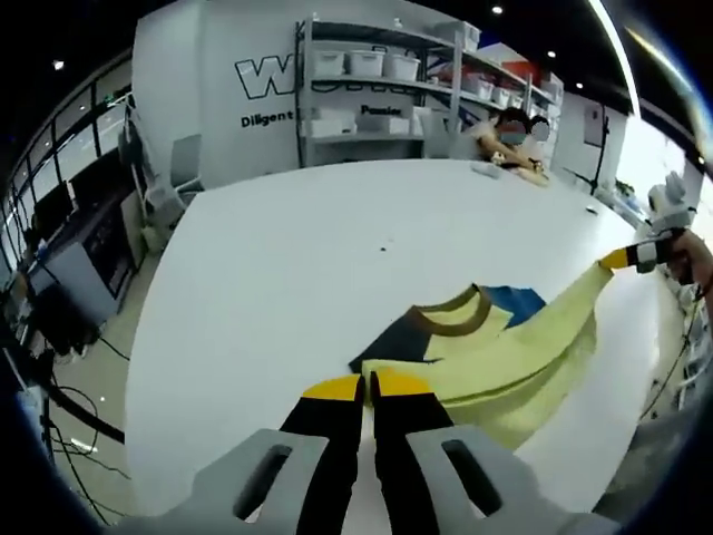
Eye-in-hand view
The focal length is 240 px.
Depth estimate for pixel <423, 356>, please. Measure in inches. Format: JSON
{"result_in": 10.3}
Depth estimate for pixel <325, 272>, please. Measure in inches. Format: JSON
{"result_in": 15.3}
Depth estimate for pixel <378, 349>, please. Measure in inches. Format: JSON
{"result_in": 10.8}
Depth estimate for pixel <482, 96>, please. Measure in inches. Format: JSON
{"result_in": 75.6}
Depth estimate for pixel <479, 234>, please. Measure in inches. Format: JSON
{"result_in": 19.5}
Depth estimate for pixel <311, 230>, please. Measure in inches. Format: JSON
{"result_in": 19.4}
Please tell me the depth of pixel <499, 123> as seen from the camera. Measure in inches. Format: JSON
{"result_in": 46.0}
